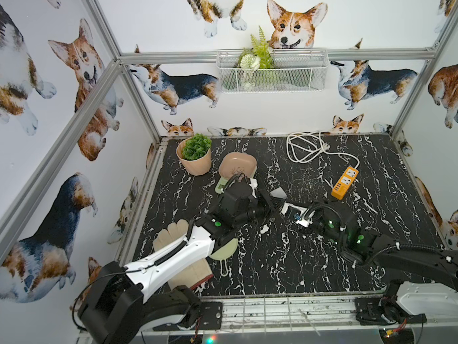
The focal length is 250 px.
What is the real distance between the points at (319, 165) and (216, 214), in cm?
62.0
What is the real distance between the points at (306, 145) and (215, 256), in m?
0.640
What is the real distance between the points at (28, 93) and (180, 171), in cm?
59.6
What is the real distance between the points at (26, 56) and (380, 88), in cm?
117.3
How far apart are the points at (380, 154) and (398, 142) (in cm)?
18.2
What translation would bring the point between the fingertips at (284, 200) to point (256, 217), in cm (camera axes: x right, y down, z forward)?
-8.3, 3.0, -9.4
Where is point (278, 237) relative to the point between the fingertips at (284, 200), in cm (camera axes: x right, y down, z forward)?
-1.0, 15.6, 13.3
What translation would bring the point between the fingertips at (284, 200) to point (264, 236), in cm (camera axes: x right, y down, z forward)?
-6.4, 15.5, 13.7
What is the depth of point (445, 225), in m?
0.949
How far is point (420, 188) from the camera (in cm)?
110.4
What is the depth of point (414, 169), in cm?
117.1
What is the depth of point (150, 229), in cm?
93.9
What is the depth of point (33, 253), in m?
0.587
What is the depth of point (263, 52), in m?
0.831
